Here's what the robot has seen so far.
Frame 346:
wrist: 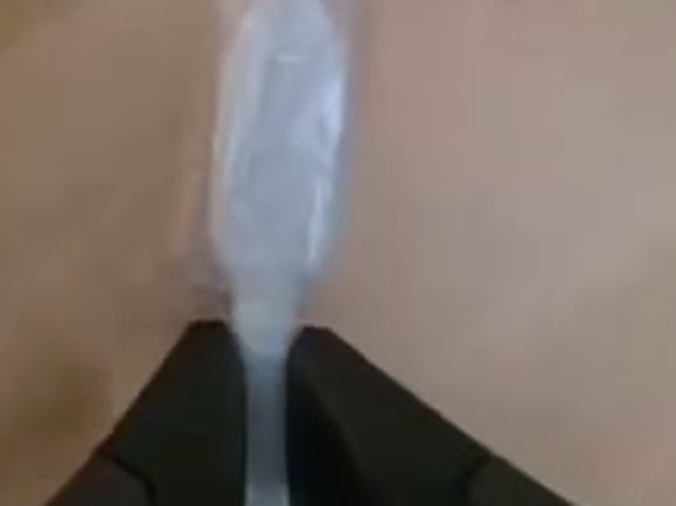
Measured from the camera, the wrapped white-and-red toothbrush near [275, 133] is 11.9 cm away.
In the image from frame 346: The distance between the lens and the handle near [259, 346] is 10.2 cm.
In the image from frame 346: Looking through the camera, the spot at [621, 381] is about 13.0 cm away.
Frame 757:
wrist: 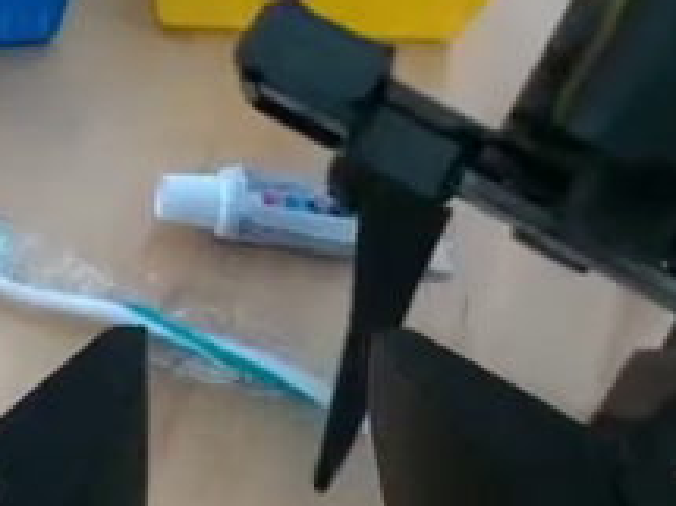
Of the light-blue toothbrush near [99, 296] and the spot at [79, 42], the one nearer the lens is the light-blue toothbrush near [99, 296].
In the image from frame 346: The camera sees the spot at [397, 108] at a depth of 12.7 cm.
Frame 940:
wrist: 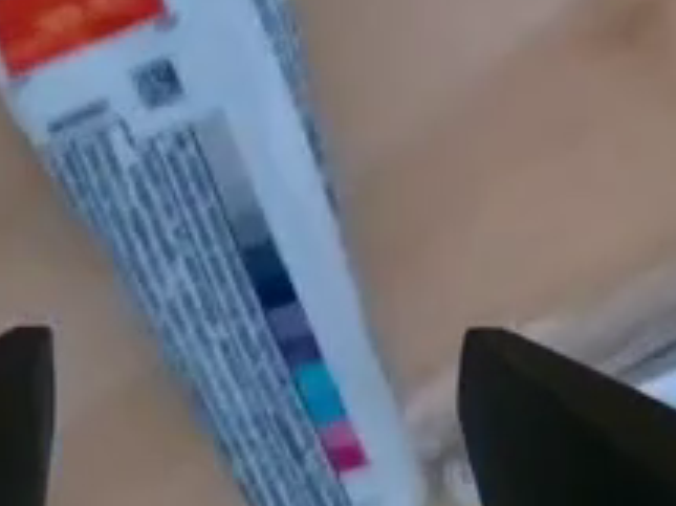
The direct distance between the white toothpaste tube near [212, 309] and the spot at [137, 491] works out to 3.8 cm.
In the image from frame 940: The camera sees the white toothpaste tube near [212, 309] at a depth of 12.3 cm.
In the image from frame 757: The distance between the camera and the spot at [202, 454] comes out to 29.0 cm.
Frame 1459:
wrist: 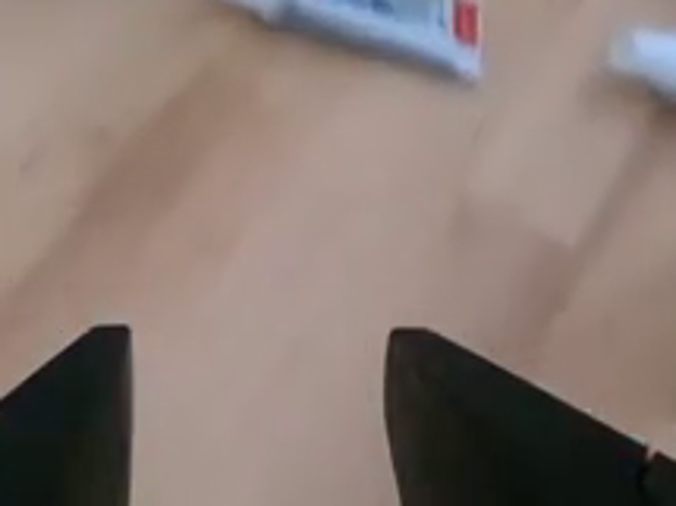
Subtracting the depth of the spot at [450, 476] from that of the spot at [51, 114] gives 22.2 cm.
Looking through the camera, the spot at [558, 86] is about 37.9 cm away.
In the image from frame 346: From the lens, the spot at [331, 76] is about 12.1 cm away.
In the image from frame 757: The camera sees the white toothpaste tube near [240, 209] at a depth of 32.6 cm.
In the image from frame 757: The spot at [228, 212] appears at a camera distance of 32.6 cm.
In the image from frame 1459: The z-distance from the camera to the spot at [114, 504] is 9.3 cm.
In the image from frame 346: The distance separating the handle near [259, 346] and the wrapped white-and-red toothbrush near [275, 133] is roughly 2.9 cm.
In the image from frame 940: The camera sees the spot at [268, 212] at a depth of 12.0 cm.
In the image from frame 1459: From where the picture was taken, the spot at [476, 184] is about 35.0 cm away.
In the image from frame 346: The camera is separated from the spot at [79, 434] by 11.6 cm.
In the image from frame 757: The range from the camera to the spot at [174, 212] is 32.5 cm.
